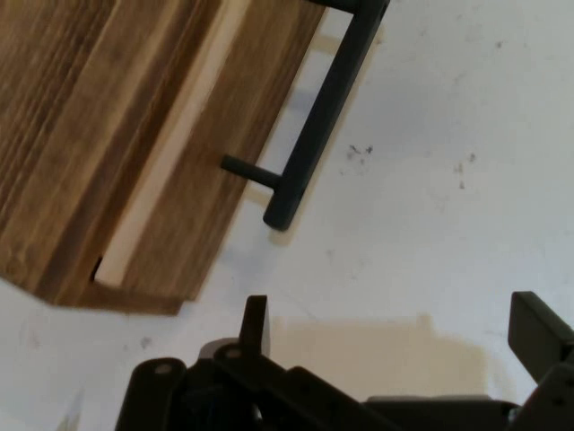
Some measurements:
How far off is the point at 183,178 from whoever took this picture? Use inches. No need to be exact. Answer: Its depth is about 12 in.
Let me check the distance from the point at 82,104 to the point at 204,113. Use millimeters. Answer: Close to 65 mm.
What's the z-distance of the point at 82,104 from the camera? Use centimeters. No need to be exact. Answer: Approximately 30 cm.
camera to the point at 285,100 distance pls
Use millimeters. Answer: Its depth is about 419 mm.
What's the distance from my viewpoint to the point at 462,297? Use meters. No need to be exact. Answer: The point at 462,297 sits about 0.35 m away.
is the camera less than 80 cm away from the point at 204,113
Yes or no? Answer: yes
